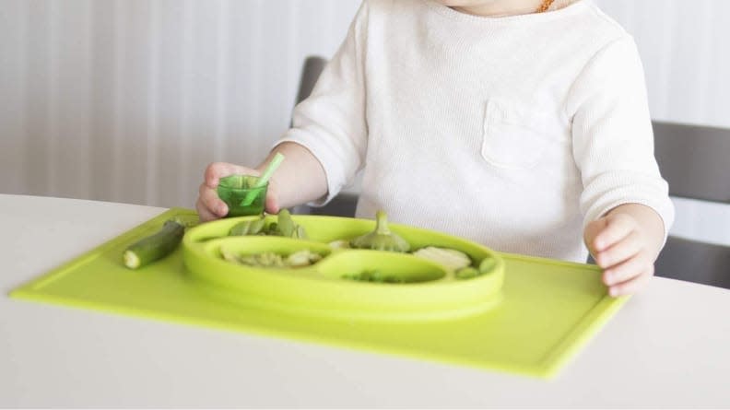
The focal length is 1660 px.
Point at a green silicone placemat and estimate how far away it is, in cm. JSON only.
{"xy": [476, 342], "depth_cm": 111.1}
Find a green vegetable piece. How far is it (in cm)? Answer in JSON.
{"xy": [381, 238], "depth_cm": 125.7}
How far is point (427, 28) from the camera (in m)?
1.66
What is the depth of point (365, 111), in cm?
167.8
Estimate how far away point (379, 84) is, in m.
1.66
